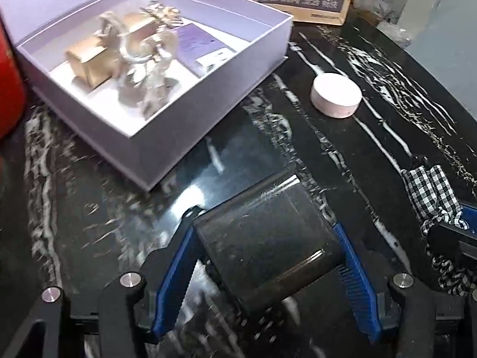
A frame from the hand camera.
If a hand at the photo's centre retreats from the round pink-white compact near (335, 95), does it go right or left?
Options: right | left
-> left
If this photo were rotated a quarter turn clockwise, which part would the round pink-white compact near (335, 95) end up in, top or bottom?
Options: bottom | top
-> bottom
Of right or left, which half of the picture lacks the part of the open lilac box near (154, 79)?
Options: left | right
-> right
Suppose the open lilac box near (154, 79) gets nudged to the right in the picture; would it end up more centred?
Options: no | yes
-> yes
